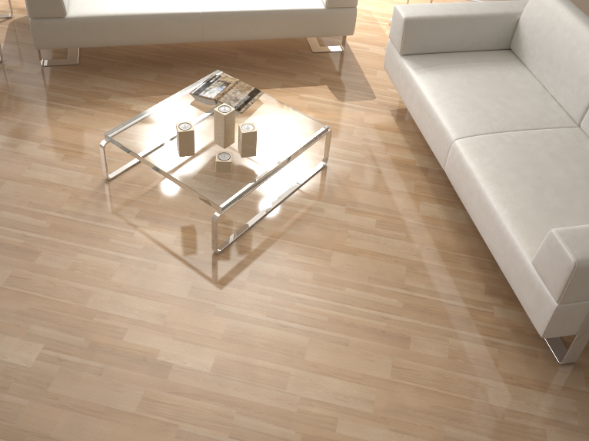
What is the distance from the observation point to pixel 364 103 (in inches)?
145

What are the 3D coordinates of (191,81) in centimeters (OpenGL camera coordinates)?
(-58, 77, -370)

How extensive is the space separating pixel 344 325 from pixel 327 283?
20 cm

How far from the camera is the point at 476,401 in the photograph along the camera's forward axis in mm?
2438

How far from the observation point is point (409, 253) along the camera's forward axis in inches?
114

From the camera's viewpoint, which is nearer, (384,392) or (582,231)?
(582,231)

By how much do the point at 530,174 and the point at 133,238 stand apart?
5.43 ft

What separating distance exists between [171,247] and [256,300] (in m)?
0.44

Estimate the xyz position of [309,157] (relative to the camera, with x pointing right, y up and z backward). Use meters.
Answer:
(0.07, 0.31, -3.31)

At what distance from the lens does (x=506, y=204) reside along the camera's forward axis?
259 centimetres

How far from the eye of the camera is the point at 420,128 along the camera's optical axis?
320 cm

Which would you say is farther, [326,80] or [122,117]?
[326,80]

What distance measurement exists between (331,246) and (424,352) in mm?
597

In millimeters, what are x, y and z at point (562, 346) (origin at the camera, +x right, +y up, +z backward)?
(1012, -469, -2621)

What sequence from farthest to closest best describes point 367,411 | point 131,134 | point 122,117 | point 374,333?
point 122,117 → point 131,134 → point 374,333 → point 367,411

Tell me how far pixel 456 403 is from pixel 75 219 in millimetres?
1693

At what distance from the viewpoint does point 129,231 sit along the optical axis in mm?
2879

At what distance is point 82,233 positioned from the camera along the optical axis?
2853 millimetres

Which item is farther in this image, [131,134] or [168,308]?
[131,134]

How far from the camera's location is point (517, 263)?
2472 mm

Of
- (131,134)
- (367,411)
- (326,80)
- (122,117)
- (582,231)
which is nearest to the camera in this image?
(582,231)

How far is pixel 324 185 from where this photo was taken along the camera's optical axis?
10.4ft

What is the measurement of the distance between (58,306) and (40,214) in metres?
0.52
